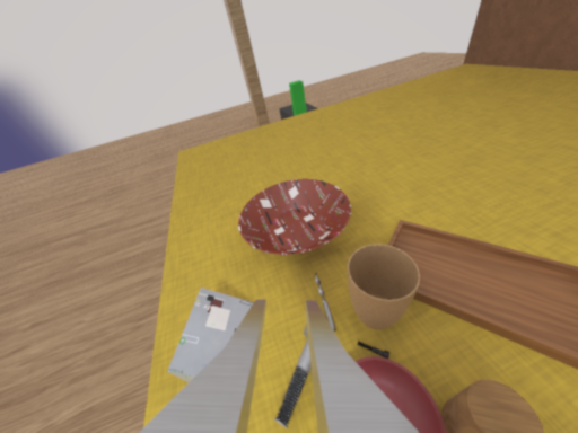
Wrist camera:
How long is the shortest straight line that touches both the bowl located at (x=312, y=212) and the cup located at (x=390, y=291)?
Approximately 61 mm
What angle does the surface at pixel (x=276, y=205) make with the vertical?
Approximately 44°
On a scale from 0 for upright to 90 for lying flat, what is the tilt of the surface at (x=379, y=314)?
Approximately 3°
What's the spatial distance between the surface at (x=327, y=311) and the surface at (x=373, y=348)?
Approximately 63 mm
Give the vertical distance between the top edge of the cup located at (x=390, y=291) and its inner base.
Approximately 87 mm
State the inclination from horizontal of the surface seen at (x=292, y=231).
Approximately 0°
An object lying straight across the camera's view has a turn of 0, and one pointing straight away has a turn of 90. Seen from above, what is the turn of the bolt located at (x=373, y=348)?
Approximately 27°
